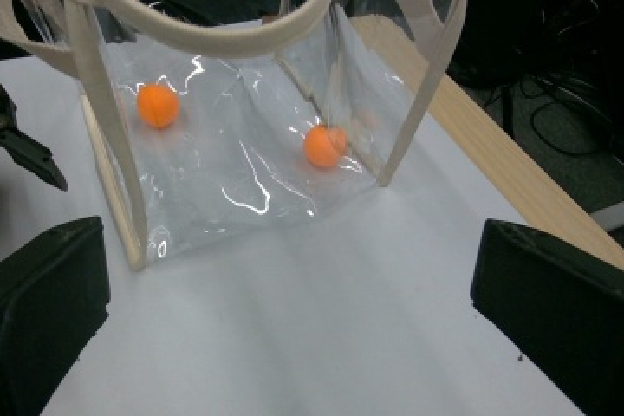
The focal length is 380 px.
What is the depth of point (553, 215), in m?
0.39
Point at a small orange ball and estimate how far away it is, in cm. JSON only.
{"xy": [156, 101], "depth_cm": 34.5}
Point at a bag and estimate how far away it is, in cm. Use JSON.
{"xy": [253, 117], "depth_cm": 38.7}
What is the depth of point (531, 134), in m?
1.35
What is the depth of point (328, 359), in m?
0.27
